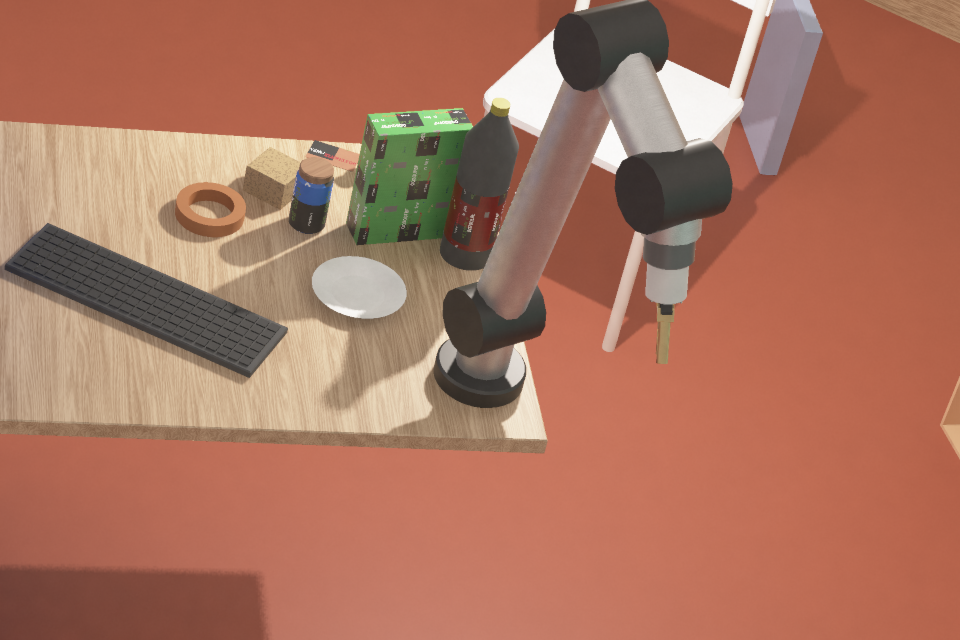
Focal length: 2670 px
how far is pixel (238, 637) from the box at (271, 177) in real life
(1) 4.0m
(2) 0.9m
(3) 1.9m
(2) 0.9m
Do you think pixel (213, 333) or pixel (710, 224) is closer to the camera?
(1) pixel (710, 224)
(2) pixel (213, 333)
(2) pixel (213, 333)
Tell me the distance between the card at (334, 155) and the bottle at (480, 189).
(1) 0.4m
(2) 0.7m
(1) 0.4m
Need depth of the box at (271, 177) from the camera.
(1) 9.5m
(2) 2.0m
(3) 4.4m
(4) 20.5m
(3) 4.4m
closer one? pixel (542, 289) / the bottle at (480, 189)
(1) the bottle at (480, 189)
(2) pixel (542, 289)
(1) the bottle at (480, 189)
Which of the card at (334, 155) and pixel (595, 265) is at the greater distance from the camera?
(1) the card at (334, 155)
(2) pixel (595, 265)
(2) pixel (595, 265)
